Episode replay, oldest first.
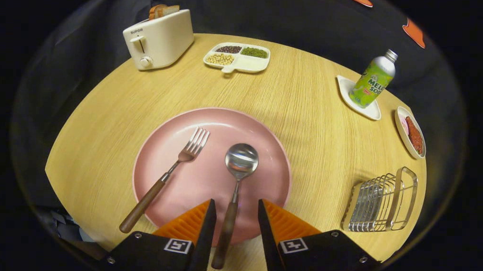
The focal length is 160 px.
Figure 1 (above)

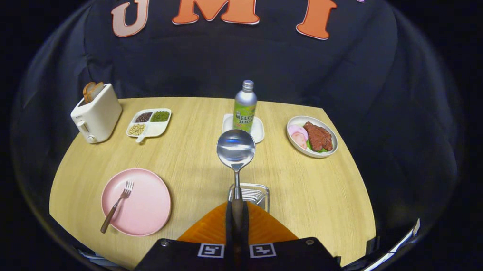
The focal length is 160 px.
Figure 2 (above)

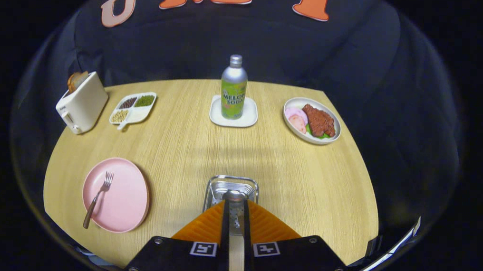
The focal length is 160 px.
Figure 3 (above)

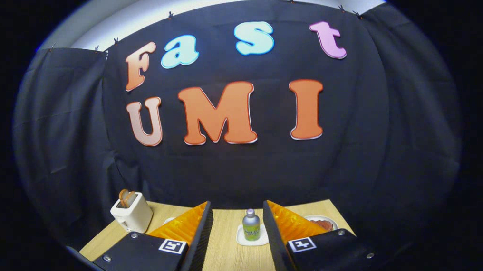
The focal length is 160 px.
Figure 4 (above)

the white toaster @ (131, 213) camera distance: 44.3 cm
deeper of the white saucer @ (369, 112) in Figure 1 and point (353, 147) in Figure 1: The white saucer @ (369, 112) in Figure 1
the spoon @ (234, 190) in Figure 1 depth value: 18.5 cm
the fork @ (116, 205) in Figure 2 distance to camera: 25.7 cm
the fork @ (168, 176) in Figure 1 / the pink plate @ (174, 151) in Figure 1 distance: 4.9 cm
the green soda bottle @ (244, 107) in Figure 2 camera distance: 40.2 cm
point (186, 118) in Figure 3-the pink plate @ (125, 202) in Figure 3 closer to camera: The pink plate @ (125, 202) in Figure 3
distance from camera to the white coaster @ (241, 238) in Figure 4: 48.3 cm
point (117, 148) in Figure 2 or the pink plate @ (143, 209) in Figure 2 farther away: Point (117, 148) in Figure 2
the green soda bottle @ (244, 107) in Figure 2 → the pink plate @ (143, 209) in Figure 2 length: 39.4 cm
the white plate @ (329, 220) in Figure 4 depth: 48.0 cm
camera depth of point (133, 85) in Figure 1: 30.9 cm
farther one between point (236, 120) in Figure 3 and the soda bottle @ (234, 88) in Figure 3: Point (236, 120) in Figure 3
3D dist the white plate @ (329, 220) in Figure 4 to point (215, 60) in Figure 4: 94.4 cm
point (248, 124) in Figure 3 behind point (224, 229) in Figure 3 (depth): 33.1 cm
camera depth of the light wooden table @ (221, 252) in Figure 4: 41.7 cm
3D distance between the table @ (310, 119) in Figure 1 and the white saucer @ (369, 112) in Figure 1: 19.6 cm
